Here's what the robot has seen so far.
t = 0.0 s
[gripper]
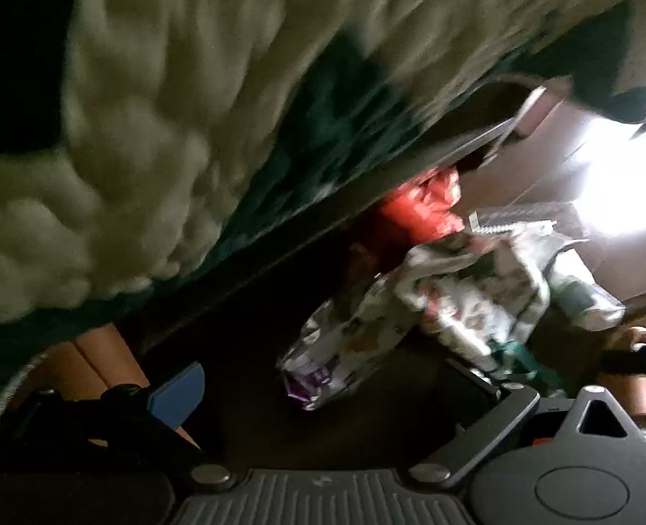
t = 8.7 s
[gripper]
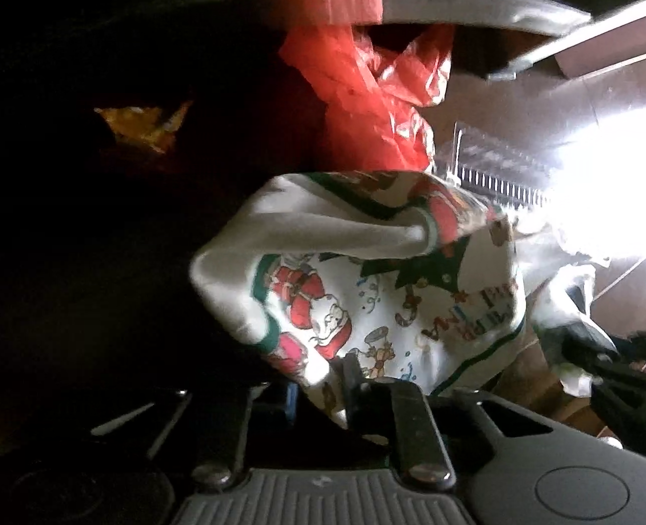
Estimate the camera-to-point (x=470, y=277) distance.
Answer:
15.2 centimetres
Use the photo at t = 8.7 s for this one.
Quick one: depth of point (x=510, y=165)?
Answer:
22.7 centimetres
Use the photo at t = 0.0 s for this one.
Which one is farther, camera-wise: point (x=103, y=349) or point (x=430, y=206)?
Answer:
Point (x=430, y=206)
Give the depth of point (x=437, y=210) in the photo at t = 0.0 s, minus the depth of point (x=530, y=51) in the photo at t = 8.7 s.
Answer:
18.4 centimetres
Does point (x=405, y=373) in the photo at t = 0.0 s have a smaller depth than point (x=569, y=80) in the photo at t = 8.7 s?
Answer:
No
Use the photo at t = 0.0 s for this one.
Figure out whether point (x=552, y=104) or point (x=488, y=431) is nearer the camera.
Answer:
Point (x=488, y=431)
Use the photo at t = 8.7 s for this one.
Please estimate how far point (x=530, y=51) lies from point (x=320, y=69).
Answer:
18.2 centimetres
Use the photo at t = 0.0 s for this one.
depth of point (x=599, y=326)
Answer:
35.1 centimetres
